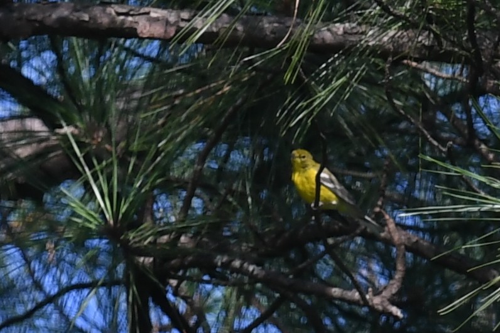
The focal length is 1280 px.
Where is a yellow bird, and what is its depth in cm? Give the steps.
Position in the image: (326, 187)
Endpoints: (291, 160), (379, 229)
Size in pixels = sqrt((379 - 291)^2 + (229 - 160)^2) = 112 px
Actual size: about 13.3 cm
Distance = focal length * actual size / size in pixels = 1280 * 13.3 / 112 = 152.0 cm
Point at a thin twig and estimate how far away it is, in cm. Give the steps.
Position in the image: (399, 259)
Endpoints: (383, 209), (395, 293)
Size in pixels = sqrt((395 - 383)^2 + (293 - 209)^2) = 85 px
Actual size: about 8.4 cm
Distance = focal length * actual size / size in pixels = 1280 * 8.4 / 85 = 126.5 cm
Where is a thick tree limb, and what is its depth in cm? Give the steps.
Position in the image: (283, 281)
Endpoints: (168, 263), (400, 310)
Size in pixels = sqrt((400 - 168)^2 + (310 - 263)^2) = 237 px
Actual size: about 24.7 cm
Distance = focal length * actual size / size in pixels = 1280 * 24.7 / 237 = 133.4 cm
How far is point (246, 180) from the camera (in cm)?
144.0
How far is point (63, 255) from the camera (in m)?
1.455
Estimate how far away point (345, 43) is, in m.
1.284
